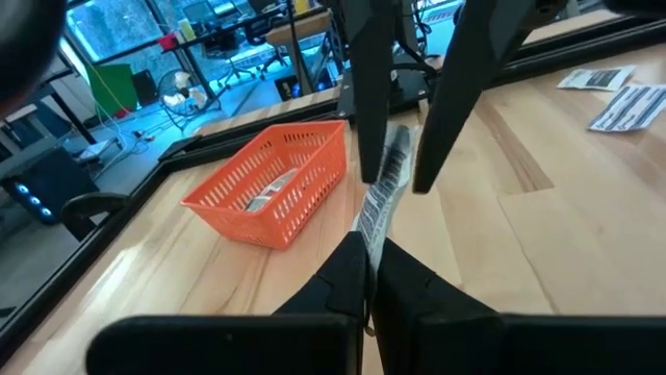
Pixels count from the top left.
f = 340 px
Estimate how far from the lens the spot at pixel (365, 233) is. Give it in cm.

9.5 centimeters

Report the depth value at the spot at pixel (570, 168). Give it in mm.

281 millimeters

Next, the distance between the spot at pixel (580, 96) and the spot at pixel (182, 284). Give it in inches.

18.0 inches

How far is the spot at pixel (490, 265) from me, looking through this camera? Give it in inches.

9.1 inches

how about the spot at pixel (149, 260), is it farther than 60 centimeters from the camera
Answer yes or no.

no

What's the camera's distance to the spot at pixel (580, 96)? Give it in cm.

36.2 centimeters

